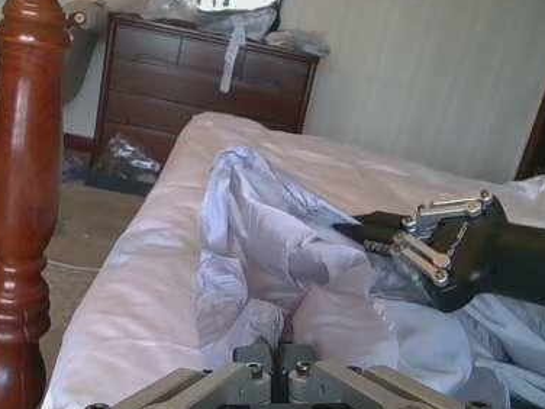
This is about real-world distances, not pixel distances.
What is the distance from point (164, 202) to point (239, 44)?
244.5 cm

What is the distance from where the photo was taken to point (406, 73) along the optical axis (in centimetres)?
379.2

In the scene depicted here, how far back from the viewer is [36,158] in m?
0.702

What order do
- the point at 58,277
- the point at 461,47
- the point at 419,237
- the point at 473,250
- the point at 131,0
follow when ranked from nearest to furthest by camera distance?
the point at 473,250
the point at 419,237
the point at 58,277
the point at 131,0
the point at 461,47

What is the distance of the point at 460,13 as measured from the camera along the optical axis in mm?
3716

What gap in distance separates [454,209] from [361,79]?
3481 mm

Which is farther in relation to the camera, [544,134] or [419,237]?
[544,134]

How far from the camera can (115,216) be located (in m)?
2.623

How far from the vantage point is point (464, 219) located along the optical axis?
40.9cm

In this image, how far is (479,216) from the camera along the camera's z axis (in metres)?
0.405

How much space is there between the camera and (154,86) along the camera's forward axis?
3198 millimetres

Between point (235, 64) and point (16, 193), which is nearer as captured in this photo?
point (16, 193)

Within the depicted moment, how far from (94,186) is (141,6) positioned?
1.040 metres

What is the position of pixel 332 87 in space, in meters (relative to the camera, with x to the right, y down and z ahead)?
(0.387, -0.758, 3.778)

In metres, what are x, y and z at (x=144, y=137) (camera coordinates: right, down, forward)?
(-0.740, -0.386, 3.264)

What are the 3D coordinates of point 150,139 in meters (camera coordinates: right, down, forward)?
(-0.708, -0.370, 3.271)

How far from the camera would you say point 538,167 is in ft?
12.719

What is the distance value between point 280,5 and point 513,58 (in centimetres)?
156.1

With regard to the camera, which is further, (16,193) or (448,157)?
(448,157)

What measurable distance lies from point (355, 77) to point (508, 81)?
1.008m

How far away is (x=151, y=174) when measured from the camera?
3202mm

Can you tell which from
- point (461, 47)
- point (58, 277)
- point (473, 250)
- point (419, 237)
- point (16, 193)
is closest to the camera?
point (473, 250)

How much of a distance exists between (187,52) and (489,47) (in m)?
1.970
